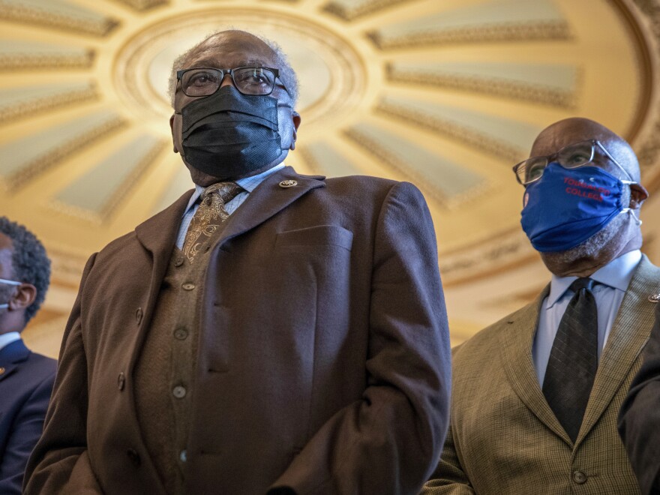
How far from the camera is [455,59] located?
8539 millimetres

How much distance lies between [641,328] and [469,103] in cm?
679

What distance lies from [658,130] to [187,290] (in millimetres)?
7753

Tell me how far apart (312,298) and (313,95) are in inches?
318

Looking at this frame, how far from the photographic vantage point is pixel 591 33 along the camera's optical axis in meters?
7.80

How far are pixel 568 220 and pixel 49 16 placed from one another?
6.62 metres

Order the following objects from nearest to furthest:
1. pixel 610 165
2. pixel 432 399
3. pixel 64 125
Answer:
pixel 432 399 → pixel 610 165 → pixel 64 125

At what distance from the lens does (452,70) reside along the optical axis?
872cm

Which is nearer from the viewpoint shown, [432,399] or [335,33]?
[432,399]

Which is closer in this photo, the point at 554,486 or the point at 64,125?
the point at 554,486

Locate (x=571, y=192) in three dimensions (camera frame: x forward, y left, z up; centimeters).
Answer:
(314, -92, 21)

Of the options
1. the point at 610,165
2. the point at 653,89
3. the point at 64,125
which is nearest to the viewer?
the point at 610,165

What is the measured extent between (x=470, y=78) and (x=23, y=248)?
20.1ft

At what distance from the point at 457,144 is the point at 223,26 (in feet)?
9.95

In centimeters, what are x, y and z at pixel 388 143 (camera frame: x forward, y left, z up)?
(1010, -71, 128)

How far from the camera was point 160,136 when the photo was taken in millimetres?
10258

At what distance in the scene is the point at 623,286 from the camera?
2.87 meters

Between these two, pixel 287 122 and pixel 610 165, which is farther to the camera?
pixel 610 165

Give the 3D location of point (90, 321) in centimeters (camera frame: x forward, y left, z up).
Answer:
(214, 62, -19)

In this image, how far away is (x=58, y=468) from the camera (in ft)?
6.20

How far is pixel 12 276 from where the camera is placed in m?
3.54

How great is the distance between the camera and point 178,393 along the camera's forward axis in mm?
1802

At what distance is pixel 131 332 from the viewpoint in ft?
6.45
